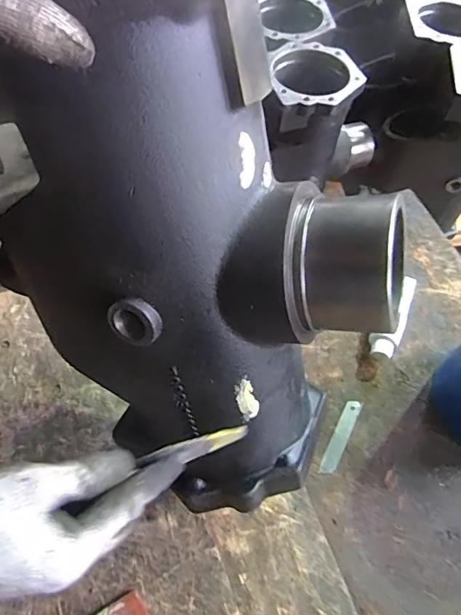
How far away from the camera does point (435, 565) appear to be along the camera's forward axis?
1.677 feet

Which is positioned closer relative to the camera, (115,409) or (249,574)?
(249,574)

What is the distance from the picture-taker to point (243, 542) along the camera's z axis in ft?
1.691

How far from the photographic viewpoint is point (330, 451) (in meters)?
0.569

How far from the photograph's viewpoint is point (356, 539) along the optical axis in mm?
523

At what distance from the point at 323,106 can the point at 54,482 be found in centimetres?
77.2

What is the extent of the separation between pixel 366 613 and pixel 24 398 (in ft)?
1.466

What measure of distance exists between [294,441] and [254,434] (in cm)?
5.0

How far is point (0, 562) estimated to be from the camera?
0.264 metres

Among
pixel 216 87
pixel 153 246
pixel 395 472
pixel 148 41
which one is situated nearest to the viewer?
pixel 148 41

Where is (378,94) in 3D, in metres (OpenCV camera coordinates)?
(0.318, -0.457, 1.034)

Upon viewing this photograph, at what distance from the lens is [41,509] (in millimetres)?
281

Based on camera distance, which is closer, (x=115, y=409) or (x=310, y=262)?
(x=310, y=262)

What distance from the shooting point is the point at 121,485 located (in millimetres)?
312

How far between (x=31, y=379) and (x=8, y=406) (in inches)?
1.63

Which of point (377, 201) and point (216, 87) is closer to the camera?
point (216, 87)

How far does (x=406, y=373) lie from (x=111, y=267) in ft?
1.444

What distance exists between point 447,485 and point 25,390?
1.685 feet

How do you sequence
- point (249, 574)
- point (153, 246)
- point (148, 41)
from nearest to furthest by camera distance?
point (148, 41), point (153, 246), point (249, 574)

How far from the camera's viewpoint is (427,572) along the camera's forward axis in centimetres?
50.8

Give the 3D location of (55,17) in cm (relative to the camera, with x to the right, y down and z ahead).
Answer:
(-8.3, -13.7, 22.8)

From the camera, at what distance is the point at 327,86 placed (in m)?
0.878

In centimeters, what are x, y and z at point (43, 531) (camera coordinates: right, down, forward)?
(-10.9, 13.0, 27.9)
